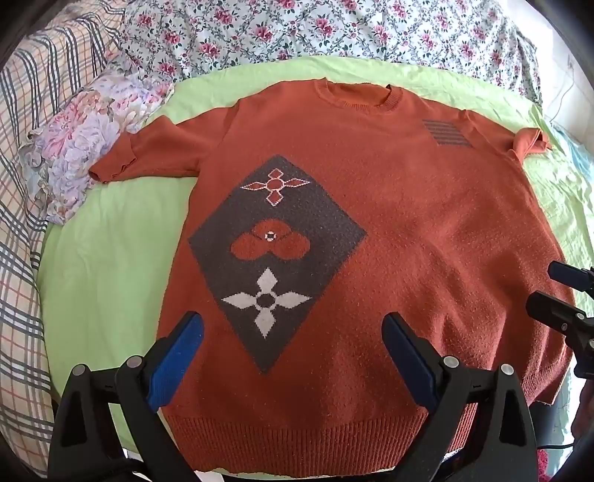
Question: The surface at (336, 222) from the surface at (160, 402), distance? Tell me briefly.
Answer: roughly 21.1 cm

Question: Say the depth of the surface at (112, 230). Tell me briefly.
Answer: 28.1 cm.

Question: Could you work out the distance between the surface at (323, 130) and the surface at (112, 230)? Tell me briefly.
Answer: The distance is about 36.7 cm.

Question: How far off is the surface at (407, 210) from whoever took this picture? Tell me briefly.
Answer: The surface at (407, 210) sits about 22.4 cm away.

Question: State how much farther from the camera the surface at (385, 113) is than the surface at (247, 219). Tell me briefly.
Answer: About 10.2 cm.

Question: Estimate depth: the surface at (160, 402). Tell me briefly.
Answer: I'd say 5.8 cm.

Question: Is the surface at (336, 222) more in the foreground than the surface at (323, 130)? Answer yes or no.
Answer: Yes.

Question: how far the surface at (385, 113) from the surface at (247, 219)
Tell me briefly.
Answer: It's about 32.6 cm.

